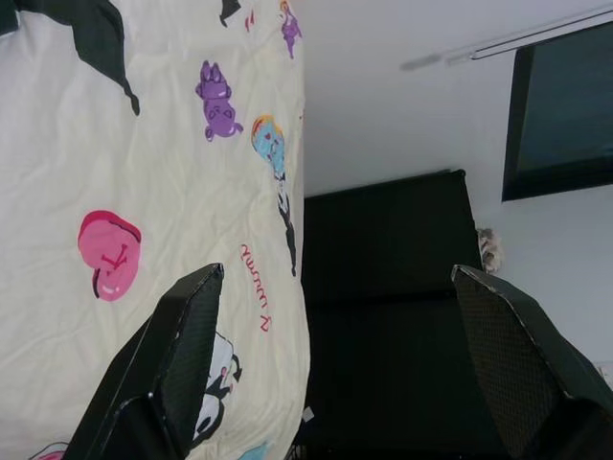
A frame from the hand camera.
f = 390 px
Q1. For this image, is pixel (52, 24) less than 200 millimeters away from the camera?
A) Yes
B) No
A1. B

Q2. Work out how far pixel (47, 290) is from the camera's viewpoint.
A) 262 millimeters
B) 423 millimeters
A2. A

Q3. Identify whichever of pixel (267, 96) and pixel (533, 347) lies farther from the camera.
A) pixel (267, 96)
B) pixel (533, 347)
A3. A

Q4. please estimate depth for pixel (289, 233)
A) 7388 millimeters
B) 751 millimeters
C) 3449 millimeters
D) 1610 millimeters
A4. B

Q5. How distant is pixel (297, 29) from pixel (289, 233)?
A) 1017 millimeters
B) 486 millimeters
A5. B

Q6. camera distance: pixel (297, 29) less than pixel (285, 225)?
A) Yes
B) No
A6. B

